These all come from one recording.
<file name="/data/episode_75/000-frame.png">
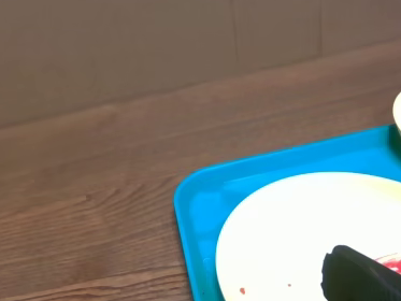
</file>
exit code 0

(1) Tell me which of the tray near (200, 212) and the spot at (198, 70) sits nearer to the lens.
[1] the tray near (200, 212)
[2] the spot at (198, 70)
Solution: 1
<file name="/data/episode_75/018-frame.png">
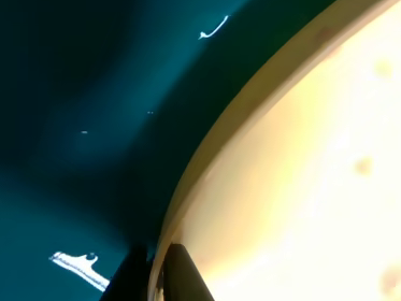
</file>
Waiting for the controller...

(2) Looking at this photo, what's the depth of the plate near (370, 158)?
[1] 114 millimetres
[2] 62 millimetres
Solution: 1
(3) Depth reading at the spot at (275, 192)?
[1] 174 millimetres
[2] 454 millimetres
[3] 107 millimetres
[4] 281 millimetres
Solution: 3
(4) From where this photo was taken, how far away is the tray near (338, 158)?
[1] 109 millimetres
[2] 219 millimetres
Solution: 1
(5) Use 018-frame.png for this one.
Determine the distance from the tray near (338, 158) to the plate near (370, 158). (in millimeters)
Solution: 12 millimetres
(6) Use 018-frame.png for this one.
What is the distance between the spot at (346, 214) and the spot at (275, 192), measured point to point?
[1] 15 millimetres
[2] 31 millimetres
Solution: 2
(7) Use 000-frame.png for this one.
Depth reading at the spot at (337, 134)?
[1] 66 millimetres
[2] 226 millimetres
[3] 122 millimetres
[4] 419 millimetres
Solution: 4
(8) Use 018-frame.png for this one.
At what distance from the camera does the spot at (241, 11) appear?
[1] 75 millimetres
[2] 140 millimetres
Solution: 1
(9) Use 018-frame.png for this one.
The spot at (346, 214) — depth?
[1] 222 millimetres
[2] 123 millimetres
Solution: 2
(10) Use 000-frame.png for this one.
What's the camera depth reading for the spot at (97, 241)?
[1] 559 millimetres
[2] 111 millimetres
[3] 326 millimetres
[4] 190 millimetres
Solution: 3
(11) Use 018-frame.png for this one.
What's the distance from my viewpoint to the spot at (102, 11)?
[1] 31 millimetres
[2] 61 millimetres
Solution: 2
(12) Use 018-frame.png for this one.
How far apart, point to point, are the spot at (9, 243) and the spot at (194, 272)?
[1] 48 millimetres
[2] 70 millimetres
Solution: 1
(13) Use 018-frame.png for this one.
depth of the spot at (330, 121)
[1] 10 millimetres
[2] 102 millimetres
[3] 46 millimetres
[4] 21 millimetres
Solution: 2
